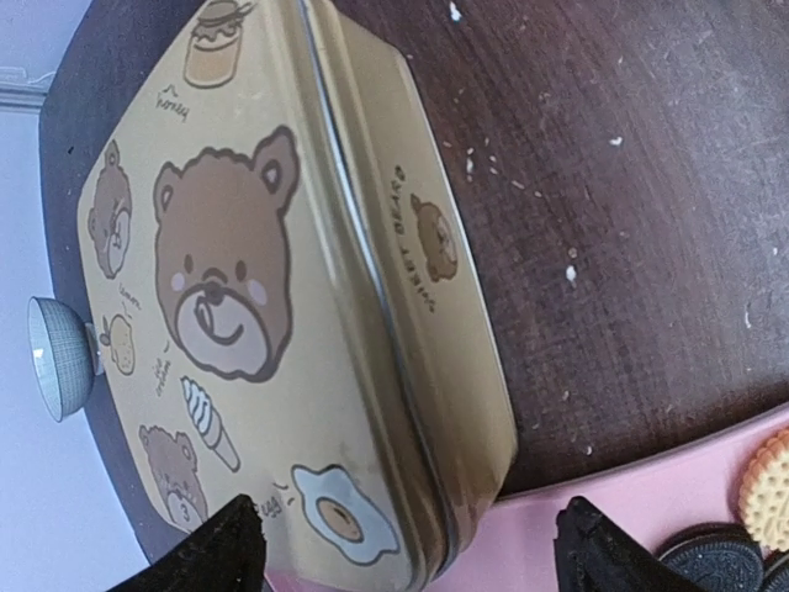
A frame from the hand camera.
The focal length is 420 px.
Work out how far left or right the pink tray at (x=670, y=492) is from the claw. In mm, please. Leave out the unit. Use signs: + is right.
+89
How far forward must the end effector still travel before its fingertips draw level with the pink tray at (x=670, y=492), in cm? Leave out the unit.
1.4
